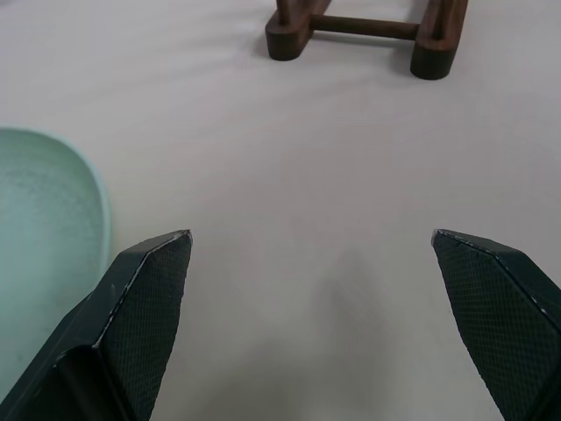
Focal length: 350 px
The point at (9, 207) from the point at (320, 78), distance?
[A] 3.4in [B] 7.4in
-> B
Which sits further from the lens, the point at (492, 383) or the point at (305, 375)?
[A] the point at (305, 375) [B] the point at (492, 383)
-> A
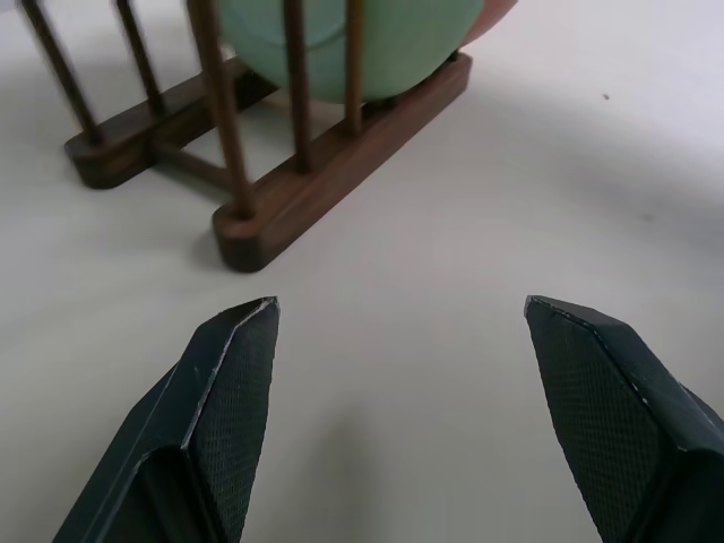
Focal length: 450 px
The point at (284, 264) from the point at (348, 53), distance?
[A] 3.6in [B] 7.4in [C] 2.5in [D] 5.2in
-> A
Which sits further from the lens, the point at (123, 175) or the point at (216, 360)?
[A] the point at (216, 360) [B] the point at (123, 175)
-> B
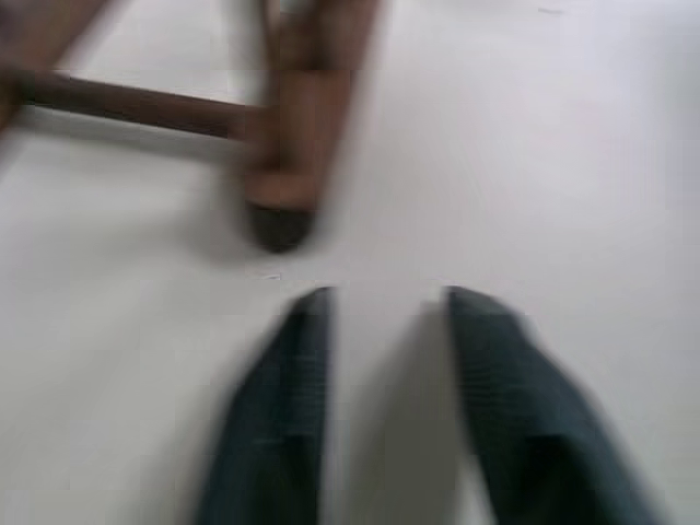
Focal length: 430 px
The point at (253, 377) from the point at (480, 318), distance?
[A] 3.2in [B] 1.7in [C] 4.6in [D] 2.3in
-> B
